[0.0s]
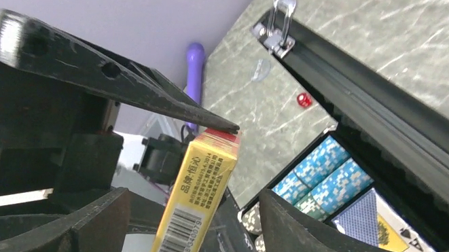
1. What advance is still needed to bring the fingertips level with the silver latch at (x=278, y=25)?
136 millimeters
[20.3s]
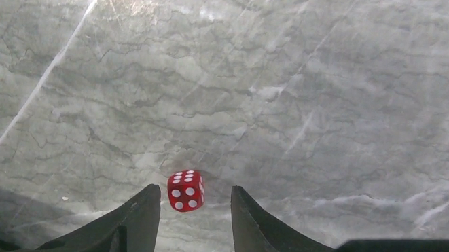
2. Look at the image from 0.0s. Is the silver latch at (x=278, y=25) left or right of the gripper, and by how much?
61 millimeters right
